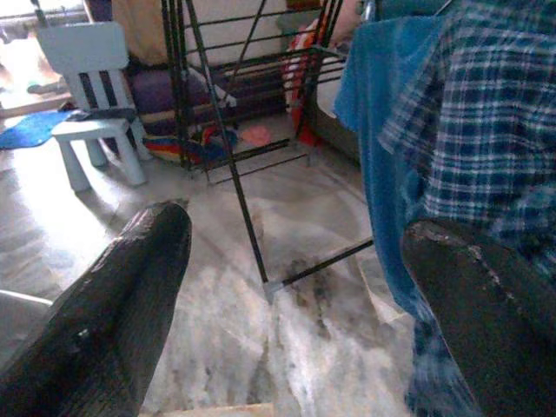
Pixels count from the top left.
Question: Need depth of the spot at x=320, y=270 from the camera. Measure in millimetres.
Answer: approximately 1087 millimetres

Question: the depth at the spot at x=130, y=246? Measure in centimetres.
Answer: approximately 7.2 centimetres

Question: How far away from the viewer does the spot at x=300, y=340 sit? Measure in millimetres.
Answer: approximately 906 millimetres

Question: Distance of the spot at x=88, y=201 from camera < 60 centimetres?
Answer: no

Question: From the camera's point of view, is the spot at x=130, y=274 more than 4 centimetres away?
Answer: yes

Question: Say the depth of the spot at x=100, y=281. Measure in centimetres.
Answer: approximately 6.3 centimetres

